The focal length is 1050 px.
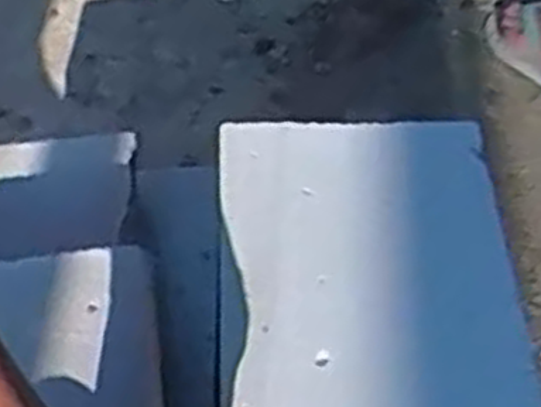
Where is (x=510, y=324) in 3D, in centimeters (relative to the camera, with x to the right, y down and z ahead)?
(15.2, 7.7, 66.3)

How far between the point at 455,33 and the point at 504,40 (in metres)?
0.08

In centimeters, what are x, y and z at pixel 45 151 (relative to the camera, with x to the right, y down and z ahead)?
(-17.0, -3.9, 79.5)

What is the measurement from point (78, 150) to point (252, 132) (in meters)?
0.13

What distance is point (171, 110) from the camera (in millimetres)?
1282

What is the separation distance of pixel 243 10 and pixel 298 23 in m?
0.08

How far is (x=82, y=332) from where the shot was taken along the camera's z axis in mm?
577

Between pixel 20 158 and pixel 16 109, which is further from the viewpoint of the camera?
pixel 16 109

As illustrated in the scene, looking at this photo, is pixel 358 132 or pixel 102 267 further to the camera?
pixel 358 132

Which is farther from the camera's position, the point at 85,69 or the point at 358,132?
the point at 85,69

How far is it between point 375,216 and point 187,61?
0.68m

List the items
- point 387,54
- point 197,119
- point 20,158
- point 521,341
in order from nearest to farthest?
1. point 521,341
2. point 20,158
3. point 197,119
4. point 387,54

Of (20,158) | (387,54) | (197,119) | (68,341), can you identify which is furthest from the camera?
(387,54)

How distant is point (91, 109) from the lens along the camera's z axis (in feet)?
4.24

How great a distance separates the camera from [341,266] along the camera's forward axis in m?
0.70

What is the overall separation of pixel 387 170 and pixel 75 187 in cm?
23.3

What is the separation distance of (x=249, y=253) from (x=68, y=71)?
0.69 metres

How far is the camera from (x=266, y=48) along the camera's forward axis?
1.36 metres

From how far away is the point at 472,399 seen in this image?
62.8 centimetres

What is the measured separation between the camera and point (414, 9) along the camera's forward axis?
4.885 feet

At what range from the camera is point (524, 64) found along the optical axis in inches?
52.30

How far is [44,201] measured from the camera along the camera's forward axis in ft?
2.60

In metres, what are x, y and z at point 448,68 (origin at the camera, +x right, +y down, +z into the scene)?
(0.225, -0.170, 1.347)
